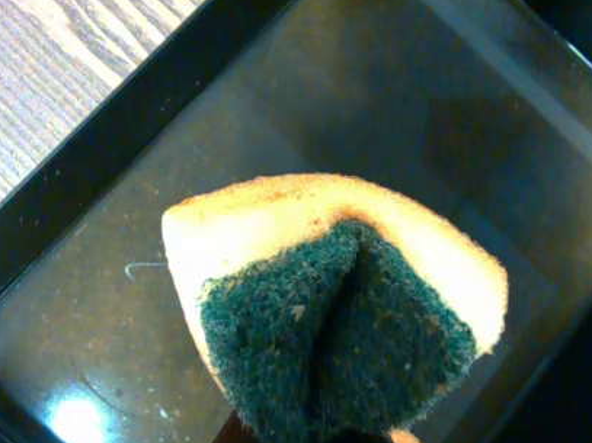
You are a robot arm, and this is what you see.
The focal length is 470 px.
Q1. Quick one: depth of the spot at x=115, y=183? [centimeters] Digits only.
A1. 17.1

Q2. Quick one: depth of the spot at x=50, y=340? [centimeters] Digits only.
A2. 16.5

Q3. Quick one: depth of the spot at x=582, y=278? [centimeters] Digits only.
A3. 19.2

Q4. Quick one: depth of the spot at x=506, y=208? [centimeters] Digits only.
A4. 19.0

Q5. Quick one: depth of the spot at x=64, y=408? [centimeters] Digits only.
A5. 16.4

Q6. Quick one: depth of the spot at x=432, y=92? [centimeters] Digits only.
A6. 19.0

Q7. Looking at this photo, what's the depth of the spot at x=188, y=55? [centimeters] Digits only.
A7. 15.4

